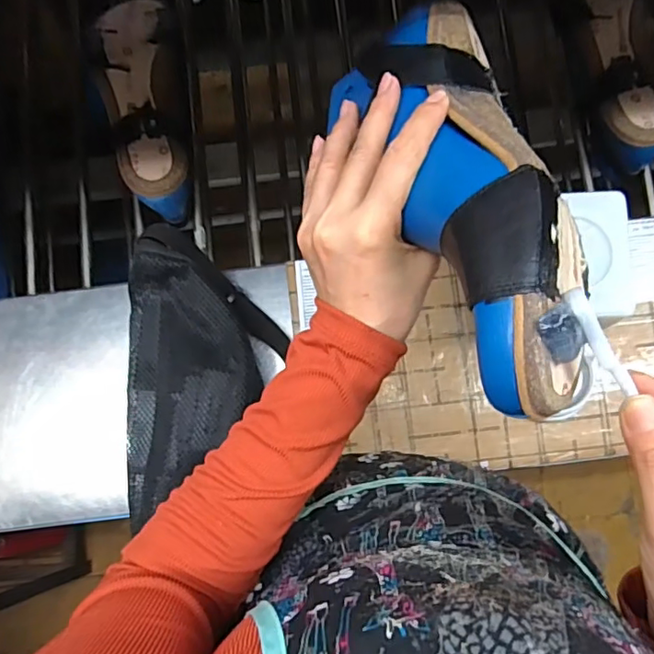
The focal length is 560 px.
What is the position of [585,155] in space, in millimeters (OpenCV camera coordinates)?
(301, -194, 645)

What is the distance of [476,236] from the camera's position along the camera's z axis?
234 millimetres

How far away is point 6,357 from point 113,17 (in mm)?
393

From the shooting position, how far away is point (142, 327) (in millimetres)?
535

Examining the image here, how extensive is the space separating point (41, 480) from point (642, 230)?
2.185ft

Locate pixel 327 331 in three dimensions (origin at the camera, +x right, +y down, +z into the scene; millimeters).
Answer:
(2, 4, 316)

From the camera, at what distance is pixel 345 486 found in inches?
16.16

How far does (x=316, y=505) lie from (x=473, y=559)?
18.0cm

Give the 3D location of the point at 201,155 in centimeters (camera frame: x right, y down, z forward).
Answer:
(-20.0, -27.7, 97.0)

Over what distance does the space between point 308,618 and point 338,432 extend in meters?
0.129

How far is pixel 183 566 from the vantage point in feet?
1.040

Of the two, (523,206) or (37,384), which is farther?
(37,384)

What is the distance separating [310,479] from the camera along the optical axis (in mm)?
333

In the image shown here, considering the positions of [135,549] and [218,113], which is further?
[218,113]

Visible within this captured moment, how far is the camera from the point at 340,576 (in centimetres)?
23.4

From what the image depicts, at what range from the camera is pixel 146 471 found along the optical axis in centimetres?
50.1

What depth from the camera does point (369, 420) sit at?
0.555 m

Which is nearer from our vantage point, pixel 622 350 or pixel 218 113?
pixel 622 350

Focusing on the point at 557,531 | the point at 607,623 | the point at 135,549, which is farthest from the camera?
the point at 557,531

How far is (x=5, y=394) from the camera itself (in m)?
0.595

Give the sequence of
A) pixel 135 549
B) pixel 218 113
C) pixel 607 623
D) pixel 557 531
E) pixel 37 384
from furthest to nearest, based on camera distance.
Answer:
pixel 218 113 → pixel 37 384 → pixel 557 531 → pixel 135 549 → pixel 607 623

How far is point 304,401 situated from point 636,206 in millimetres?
524

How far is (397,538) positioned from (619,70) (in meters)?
0.556
